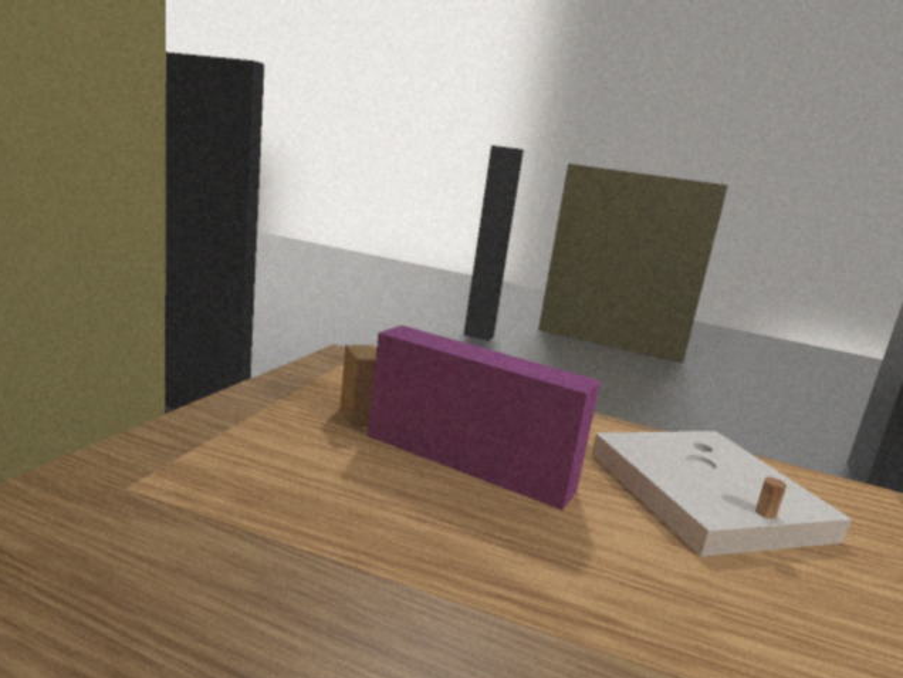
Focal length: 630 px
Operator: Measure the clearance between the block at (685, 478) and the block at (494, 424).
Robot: 2 inches
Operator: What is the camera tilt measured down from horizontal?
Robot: 16 deg
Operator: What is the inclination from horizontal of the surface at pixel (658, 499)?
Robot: 89 deg
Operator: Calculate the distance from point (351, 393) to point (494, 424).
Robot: 5 inches
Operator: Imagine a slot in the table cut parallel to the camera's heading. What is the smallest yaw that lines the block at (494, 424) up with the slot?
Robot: 64 deg
